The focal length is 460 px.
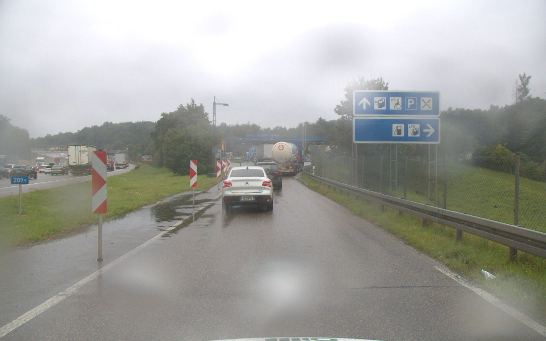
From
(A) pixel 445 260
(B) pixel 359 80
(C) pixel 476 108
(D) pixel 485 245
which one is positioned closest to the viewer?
(A) pixel 445 260

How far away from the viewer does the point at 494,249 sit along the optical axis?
8251 millimetres

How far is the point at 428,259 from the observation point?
7.63 meters

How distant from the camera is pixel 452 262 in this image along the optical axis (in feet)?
24.6

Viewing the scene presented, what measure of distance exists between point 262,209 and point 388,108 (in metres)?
11.4

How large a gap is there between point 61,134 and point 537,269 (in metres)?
7.56

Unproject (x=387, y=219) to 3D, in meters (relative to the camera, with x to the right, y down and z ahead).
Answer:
(3.08, 1.40, 12.89)

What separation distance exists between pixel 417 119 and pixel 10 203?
18538mm

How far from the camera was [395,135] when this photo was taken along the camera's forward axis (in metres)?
23.6

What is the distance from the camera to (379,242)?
30.5ft

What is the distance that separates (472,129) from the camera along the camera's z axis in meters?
23.0

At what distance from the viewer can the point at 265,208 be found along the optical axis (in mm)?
15018

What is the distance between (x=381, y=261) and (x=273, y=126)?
38.3 m

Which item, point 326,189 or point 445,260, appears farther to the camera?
point 326,189

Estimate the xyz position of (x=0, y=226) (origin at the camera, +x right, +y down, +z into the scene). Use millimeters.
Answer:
(-7369, 1479, 12218)

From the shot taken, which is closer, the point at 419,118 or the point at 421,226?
the point at 421,226

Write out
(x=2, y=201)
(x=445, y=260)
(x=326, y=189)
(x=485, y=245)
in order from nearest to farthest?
(x=445, y=260)
(x=485, y=245)
(x=2, y=201)
(x=326, y=189)

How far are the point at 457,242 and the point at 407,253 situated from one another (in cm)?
144

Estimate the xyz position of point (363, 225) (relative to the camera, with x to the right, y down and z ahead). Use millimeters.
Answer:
(2243, 1429, 11939)

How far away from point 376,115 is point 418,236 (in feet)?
46.7

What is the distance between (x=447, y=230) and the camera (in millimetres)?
10308

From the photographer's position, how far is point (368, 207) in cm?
1578

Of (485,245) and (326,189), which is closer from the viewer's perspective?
(485,245)
